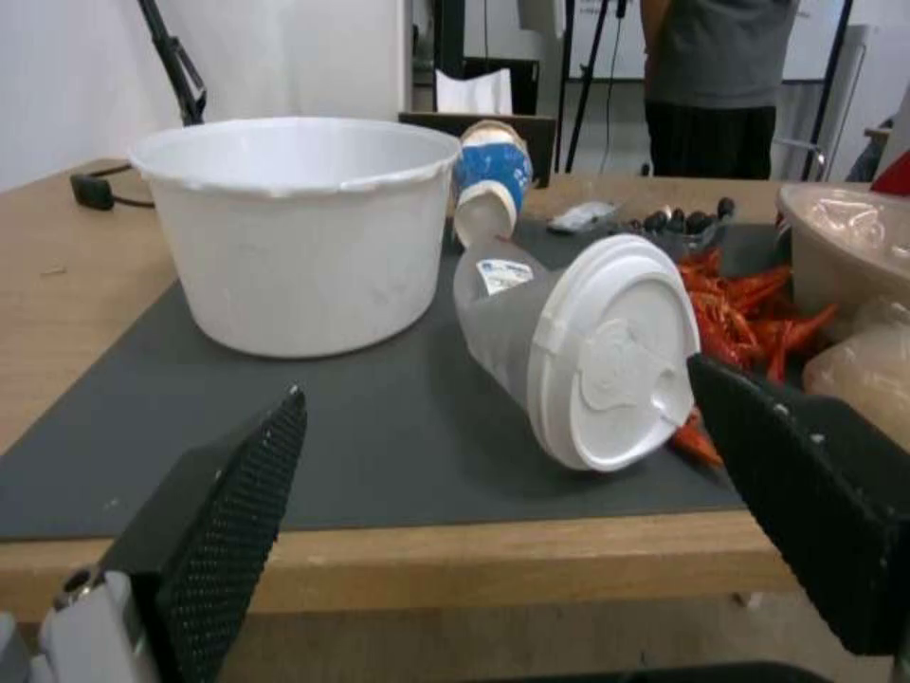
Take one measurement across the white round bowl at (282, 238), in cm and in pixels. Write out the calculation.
Physical span ≈ 17.4 cm
Edges: (166, 238), (441, 238)
Span in the image = 441 − 166 = 275 px
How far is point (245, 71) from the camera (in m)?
0.705
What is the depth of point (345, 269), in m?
0.278
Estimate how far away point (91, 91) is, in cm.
69.7
